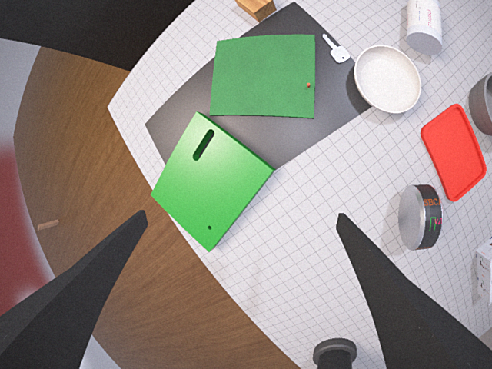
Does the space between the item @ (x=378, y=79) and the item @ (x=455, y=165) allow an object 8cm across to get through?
no
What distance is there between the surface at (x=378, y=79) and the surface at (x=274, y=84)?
~15cm
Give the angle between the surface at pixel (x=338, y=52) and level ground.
~0°
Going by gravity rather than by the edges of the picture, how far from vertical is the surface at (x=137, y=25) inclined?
~0°
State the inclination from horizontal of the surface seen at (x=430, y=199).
~45°
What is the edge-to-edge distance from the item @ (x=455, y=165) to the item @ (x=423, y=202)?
~4cm
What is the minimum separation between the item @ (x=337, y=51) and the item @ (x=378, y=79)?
~2cm
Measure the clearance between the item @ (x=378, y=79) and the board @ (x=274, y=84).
~6cm
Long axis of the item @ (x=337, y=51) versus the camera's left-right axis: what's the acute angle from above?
~59°
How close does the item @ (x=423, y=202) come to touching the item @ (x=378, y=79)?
~9cm
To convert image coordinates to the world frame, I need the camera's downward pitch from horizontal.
~70°
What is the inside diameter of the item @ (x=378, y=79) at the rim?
~10cm
